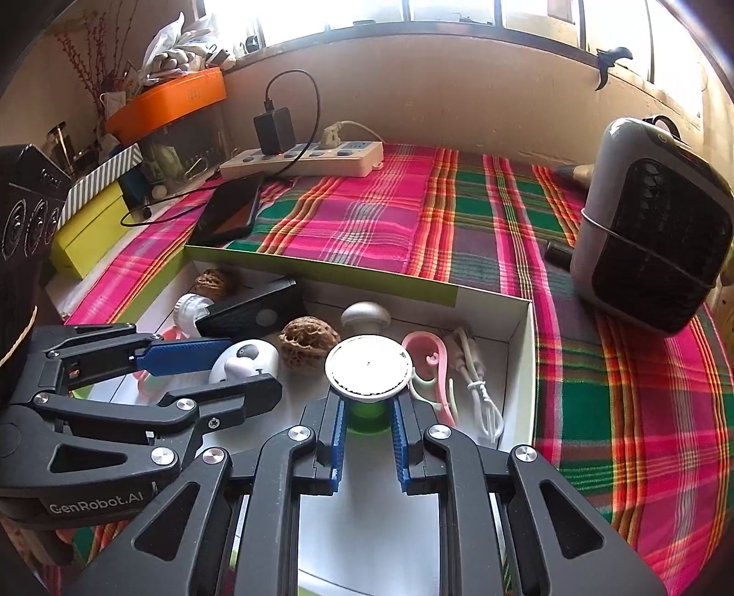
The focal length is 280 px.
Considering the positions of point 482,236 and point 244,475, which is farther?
point 482,236

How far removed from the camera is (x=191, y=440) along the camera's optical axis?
2.79 inches

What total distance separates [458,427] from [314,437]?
7.3cm

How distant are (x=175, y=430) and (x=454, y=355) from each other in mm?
123

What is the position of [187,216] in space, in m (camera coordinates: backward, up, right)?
(-0.313, 0.124, -0.241)

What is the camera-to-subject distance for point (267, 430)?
0.13 m

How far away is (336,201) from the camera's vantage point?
10.57 inches

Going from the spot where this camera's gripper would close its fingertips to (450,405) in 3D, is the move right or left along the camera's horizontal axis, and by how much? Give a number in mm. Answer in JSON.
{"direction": "right", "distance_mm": 37}

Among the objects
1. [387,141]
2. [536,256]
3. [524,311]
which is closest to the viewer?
[524,311]

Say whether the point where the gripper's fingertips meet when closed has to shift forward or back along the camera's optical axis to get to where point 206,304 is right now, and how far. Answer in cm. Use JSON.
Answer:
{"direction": "forward", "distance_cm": 2.8}

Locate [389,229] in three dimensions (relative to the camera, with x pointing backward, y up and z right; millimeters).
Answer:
(-226, 64, 20)

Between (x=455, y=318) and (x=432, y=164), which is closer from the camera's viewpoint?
(x=455, y=318)

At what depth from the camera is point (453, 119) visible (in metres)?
0.36

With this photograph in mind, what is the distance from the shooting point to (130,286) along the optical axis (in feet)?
0.76

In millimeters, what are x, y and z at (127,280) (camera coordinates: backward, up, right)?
(-239, 32, -274)

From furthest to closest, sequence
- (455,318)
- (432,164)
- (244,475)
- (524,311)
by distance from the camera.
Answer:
(432,164), (455,318), (524,311), (244,475)

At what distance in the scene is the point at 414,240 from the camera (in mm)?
216

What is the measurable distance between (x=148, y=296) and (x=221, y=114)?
0.49 meters

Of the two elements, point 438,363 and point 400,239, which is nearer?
point 438,363

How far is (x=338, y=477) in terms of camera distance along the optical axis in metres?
0.07

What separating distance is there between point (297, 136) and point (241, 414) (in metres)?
0.52

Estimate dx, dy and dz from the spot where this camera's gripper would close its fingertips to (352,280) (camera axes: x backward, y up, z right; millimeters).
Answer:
(-24, 51, -8)

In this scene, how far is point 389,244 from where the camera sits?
21.5 cm

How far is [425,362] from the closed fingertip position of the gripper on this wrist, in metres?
0.03

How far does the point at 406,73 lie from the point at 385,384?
0.46 meters

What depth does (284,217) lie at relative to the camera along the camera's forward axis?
262 mm

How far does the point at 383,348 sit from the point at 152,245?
0.34 m
